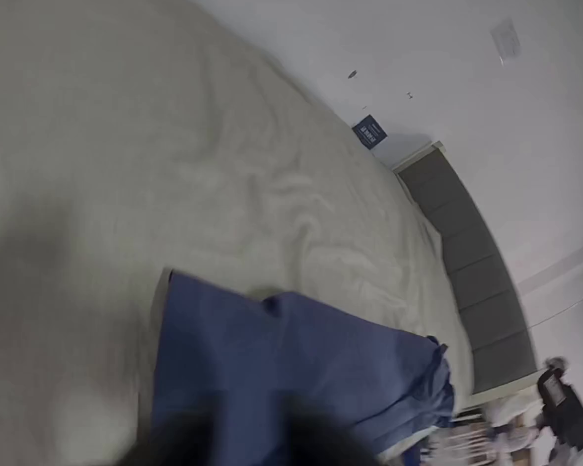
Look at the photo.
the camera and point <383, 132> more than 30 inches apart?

yes

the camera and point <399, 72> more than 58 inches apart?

no

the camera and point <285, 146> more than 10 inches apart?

yes

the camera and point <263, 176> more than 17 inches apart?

no

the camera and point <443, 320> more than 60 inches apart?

no

